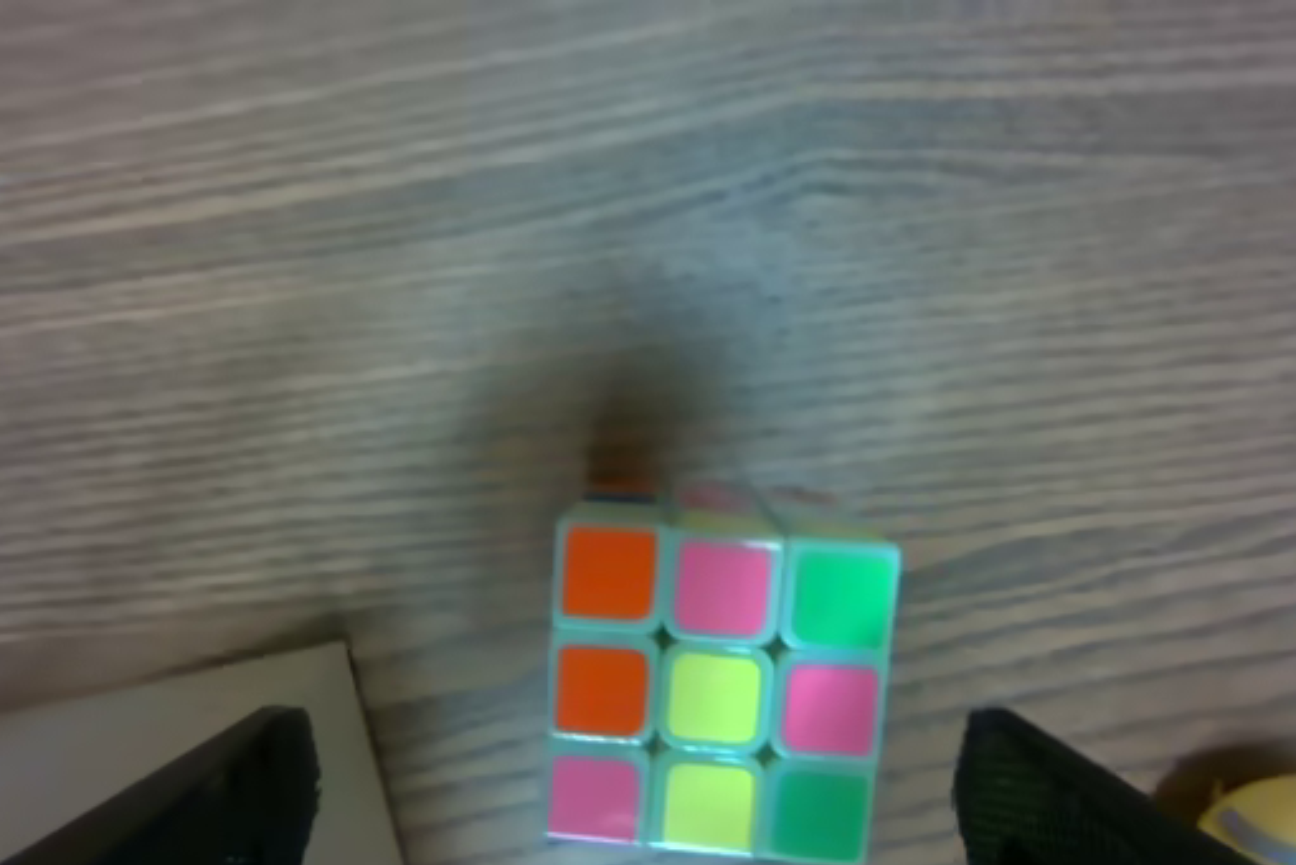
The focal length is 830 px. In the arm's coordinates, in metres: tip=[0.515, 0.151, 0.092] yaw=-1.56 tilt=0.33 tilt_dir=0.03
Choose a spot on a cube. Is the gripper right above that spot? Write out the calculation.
Cube: at (711, 698)
Spot straight below the gripper: (624, 643)
Offset right in the image ≈ 0.014 m
Offset up in the image ≈ -0.009 m
Image right, in the arm's axes = (cos(yaw), sin(yaw)) = (cos(-1.56), sin(-1.56)) = (0.011, -1.000)
Image up, in the arm's axes = (-sin(yaw), cos(yaw)) = (1.000, 0.011)
Move = offset right · image right + offset up · image up = 0.014 · (0.011, -1.000) + (-0.009) · (1.000, 0.011) = (-0.009, -0.014) m
Target = tip + move = (0.515, 0.151) + (-0.009, -0.014) = (0.506, 0.137) m
Length of the move = √((-0.009)² + (-0.014)²) = 0.017 m
Lined up (within 0.02 m)? 0.017 < 0.02, so yes
